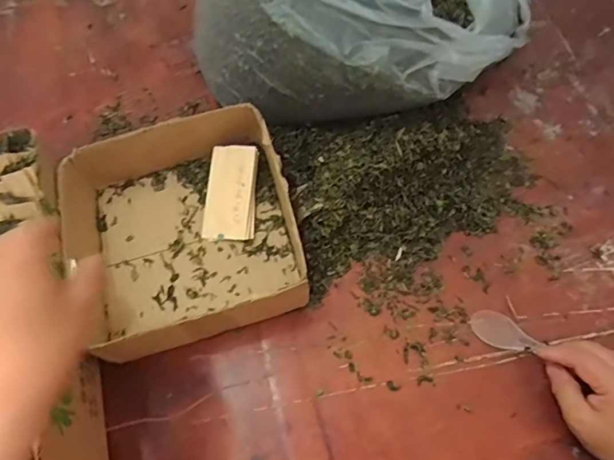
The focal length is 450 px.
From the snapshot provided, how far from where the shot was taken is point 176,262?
50.2 cm

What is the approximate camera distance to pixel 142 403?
44.3 cm

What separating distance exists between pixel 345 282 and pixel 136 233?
24.7cm

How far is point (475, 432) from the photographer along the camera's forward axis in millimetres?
428

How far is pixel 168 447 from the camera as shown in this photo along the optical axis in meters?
0.429

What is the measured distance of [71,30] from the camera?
2.272 ft

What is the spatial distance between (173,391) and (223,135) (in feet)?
0.958

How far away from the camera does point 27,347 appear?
24.2 cm

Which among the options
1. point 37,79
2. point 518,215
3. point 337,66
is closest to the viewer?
point 337,66

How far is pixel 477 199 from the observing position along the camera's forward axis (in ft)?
1.756

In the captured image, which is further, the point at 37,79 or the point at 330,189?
the point at 37,79

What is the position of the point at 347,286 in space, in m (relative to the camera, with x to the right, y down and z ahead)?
(0.045, 0.062, 0.496)

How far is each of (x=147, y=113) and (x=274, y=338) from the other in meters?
0.361

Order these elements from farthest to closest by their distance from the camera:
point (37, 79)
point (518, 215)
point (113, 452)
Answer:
point (37, 79), point (518, 215), point (113, 452)

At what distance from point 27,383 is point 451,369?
0.369 meters

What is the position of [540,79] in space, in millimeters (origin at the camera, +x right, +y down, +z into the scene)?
(328, -212, 636)

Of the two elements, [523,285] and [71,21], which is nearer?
[523,285]

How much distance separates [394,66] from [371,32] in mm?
49

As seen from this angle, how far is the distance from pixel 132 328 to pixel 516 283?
41.5 cm

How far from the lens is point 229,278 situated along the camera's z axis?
0.491 meters

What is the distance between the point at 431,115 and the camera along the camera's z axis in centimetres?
53.3

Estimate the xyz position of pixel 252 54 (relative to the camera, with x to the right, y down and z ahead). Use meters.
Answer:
(-0.061, -0.199, 0.514)

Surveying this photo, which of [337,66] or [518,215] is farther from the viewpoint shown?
[518,215]
